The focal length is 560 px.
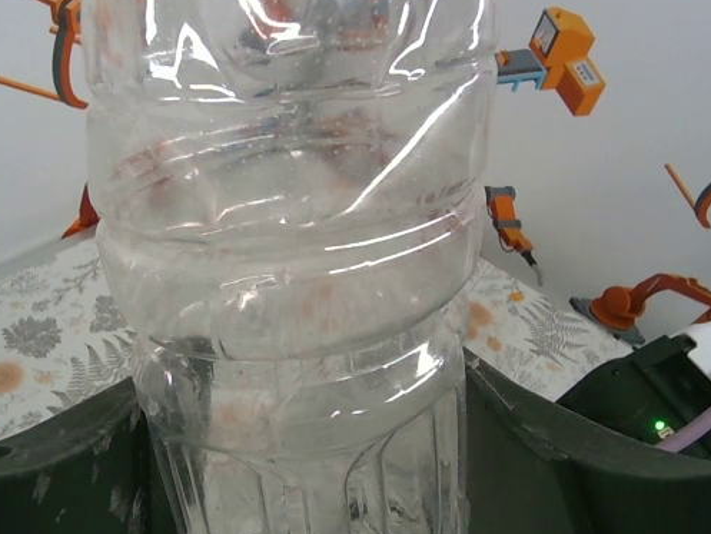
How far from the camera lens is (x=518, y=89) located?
0.825m

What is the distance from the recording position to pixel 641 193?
793 millimetres

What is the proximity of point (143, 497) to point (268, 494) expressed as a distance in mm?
37

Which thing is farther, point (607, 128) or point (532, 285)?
point (532, 285)

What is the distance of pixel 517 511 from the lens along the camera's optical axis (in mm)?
86

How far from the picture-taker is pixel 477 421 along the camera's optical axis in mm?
110

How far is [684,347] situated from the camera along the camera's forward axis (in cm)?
31.6

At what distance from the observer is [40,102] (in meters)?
0.615

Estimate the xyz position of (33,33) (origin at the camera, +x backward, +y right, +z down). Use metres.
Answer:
(-0.568, -0.338, -0.245)

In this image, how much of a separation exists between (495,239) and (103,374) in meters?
0.648

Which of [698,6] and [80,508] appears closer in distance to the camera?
[80,508]

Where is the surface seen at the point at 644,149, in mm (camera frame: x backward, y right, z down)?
(-767, 382, -155)

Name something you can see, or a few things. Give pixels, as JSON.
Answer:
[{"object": "clear bottle", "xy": [296, 292]}]

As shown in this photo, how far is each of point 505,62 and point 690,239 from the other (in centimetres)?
35.1

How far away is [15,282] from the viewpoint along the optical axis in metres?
0.641

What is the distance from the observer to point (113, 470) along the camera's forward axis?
0.082 metres

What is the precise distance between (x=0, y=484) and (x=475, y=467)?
8.5 cm

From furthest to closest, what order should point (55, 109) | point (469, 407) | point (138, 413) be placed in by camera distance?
point (55, 109) → point (469, 407) → point (138, 413)
